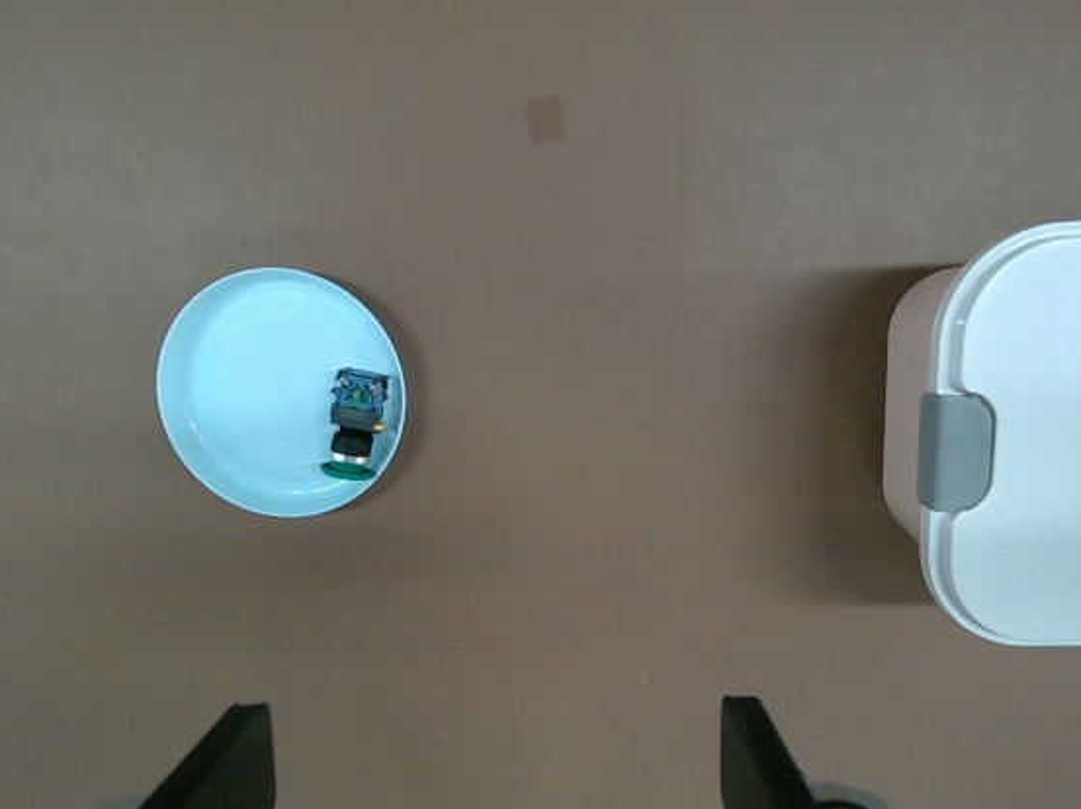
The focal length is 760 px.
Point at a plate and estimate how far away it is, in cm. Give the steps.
Location: (233, 382)
Opposite edges: (157, 392), (405, 392)
Apparent size = 405 - 157 = 248 px
Actual size: about 18.3 cm
Depth = focal length * actual size / apparent size = 760 * 18.3 / 248 = 56.1 cm
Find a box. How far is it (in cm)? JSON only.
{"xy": [1072, 440], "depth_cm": 40.4}
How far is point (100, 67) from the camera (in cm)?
53.0
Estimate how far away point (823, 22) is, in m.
0.509
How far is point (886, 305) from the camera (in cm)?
54.2
